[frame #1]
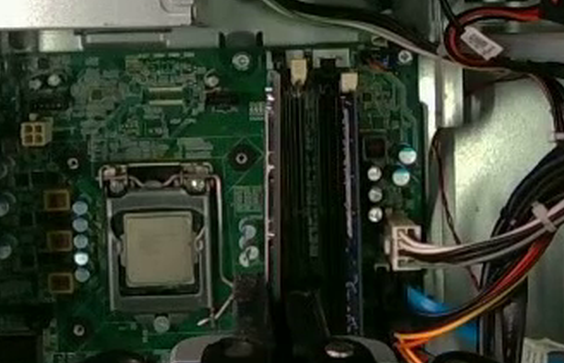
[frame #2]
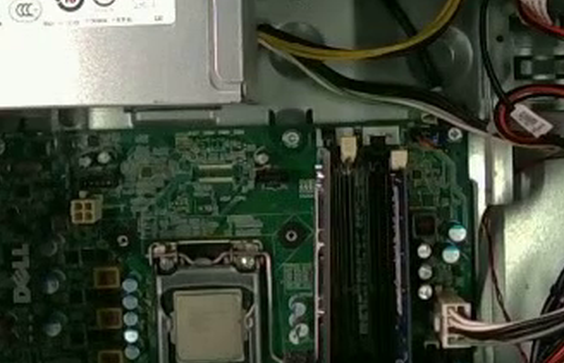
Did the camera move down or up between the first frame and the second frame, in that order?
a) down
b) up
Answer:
b
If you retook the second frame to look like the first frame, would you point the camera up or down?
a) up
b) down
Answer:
b
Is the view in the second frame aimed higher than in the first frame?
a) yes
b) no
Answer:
a
